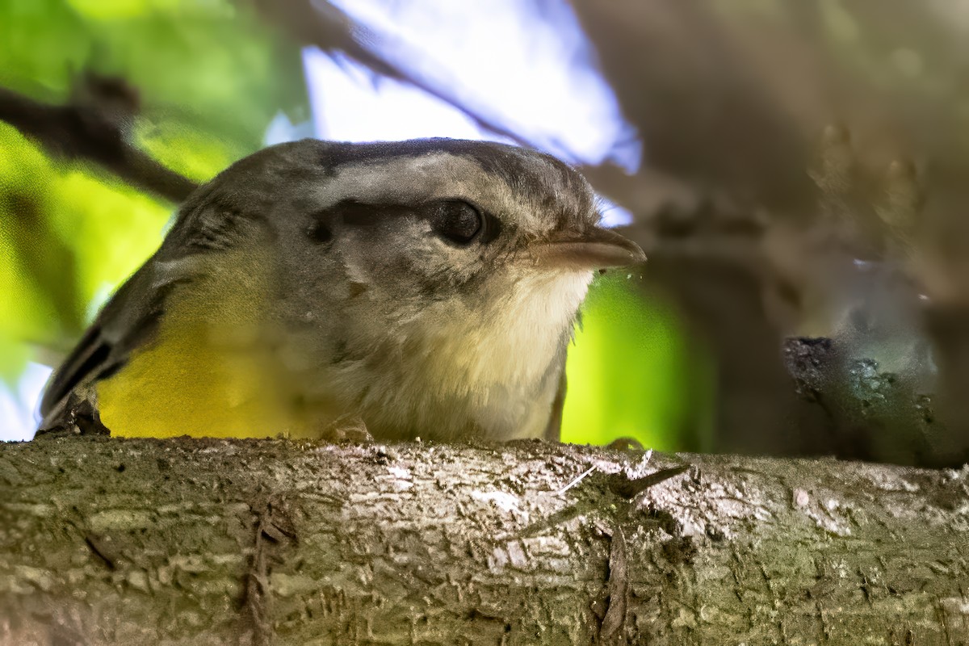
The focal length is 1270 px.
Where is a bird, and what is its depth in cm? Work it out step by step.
Location: (353, 299)
Endpoints: (52, 375), (629, 241)
Span in the image = sqrt((629 - 52)^2 + (375 - 241)^2) = 592 px
Actual span ≈ 6.3 cm
Distance = focal length * actual span / span in the image = 1270 * 6.3 / 592 = 13.5 cm
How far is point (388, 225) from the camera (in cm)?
13.5
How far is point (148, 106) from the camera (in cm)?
12.7
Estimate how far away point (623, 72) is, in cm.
13.5
